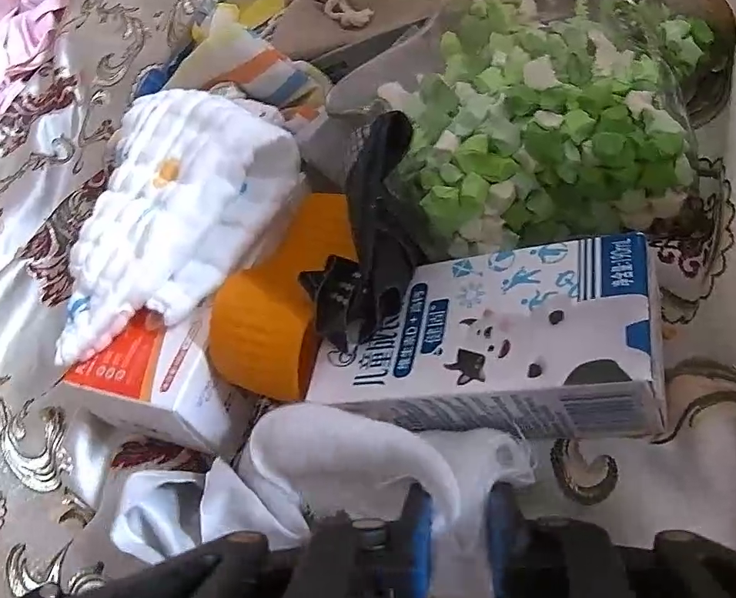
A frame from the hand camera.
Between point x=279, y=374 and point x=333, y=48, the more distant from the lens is point x=333, y=48.
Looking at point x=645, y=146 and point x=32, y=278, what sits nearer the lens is point x=645, y=146.
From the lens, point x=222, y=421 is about 22 centimetres away.
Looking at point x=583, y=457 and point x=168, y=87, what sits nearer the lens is point x=583, y=457.
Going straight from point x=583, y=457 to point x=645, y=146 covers 10 centimetres.
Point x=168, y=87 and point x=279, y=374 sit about 19 centimetres from each other.
